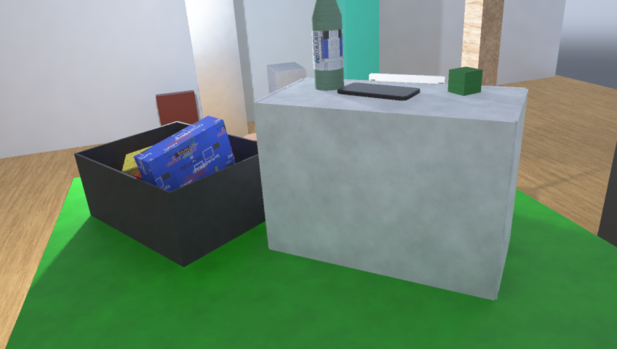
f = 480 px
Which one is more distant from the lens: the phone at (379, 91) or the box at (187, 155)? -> box
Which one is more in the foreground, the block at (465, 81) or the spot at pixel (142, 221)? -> block at (465, 81)
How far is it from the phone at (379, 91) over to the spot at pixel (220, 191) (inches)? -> 15.5
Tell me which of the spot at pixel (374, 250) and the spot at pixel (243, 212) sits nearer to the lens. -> spot at pixel (374, 250)
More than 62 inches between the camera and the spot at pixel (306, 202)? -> Nope
